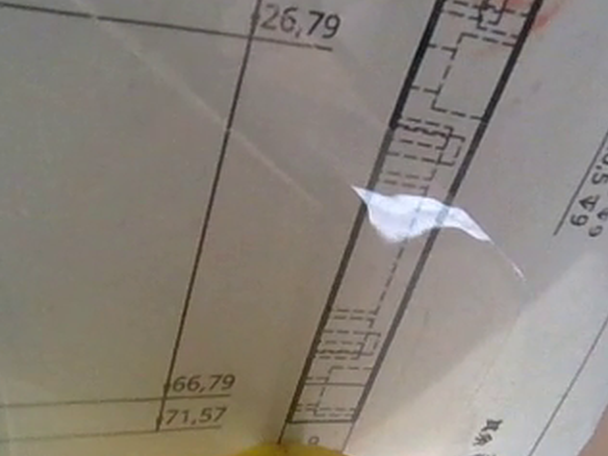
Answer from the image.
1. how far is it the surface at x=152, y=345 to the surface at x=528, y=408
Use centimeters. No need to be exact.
It's about 6 centimetres.
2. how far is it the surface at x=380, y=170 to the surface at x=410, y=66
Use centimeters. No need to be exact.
It's about 1 centimetre.
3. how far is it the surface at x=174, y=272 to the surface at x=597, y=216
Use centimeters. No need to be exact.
It's about 5 centimetres.
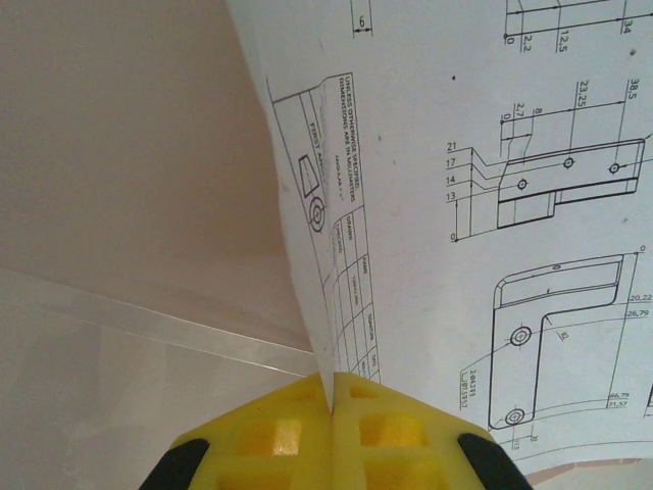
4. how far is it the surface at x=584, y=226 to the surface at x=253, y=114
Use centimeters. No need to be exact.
It's about 11 centimetres.
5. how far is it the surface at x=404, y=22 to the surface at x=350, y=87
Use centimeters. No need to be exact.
It's about 2 centimetres.
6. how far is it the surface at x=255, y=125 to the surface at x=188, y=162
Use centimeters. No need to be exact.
It's about 2 centimetres.
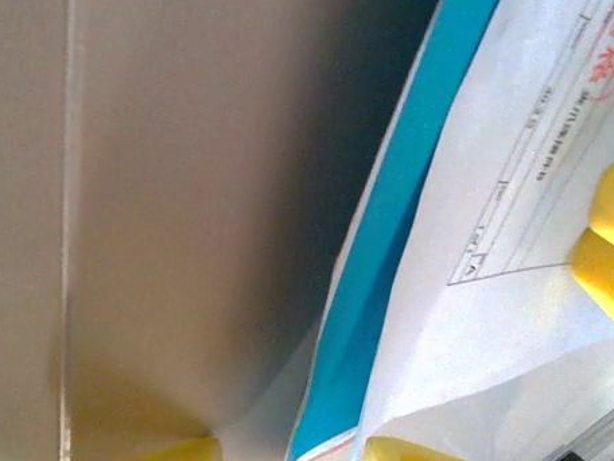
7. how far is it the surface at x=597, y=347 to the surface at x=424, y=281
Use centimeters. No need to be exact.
It's about 18 centimetres.
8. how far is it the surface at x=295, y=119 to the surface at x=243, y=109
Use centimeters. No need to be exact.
It's about 1 centimetre.
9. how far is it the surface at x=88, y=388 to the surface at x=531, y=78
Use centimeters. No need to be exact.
It's about 9 centimetres.
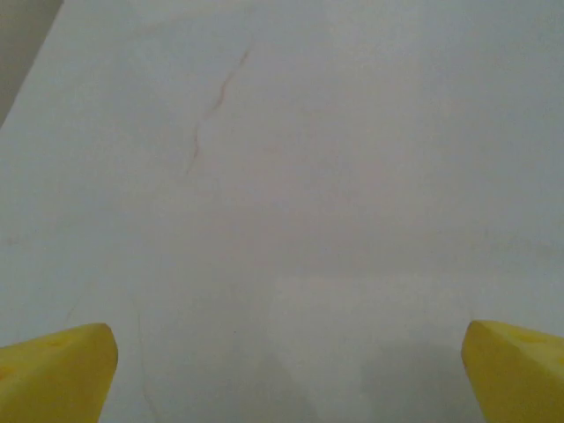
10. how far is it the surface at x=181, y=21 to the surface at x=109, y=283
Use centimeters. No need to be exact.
It's about 20 centimetres.
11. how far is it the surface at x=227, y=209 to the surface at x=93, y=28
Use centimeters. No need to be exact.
It's about 24 centimetres.
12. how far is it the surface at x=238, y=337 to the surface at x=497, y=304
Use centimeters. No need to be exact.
It's about 10 centimetres.
